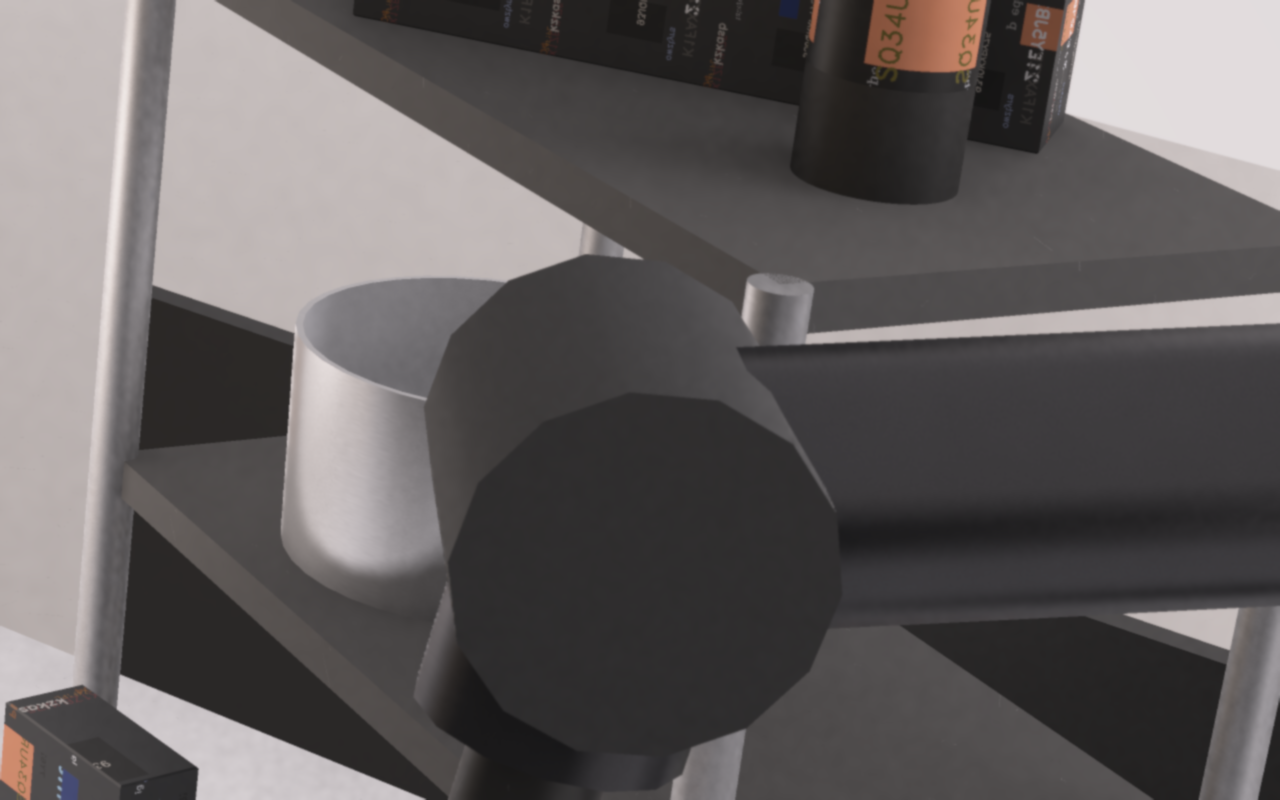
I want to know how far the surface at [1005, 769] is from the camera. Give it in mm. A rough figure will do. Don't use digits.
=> One thousand three hundred two millimetres
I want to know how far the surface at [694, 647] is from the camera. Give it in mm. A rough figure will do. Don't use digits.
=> Eight hundred seventy-one millimetres
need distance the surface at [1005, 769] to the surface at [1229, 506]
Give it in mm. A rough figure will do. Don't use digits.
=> Four hundred thirty millimetres
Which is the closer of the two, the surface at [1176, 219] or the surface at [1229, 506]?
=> The surface at [1229, 506]
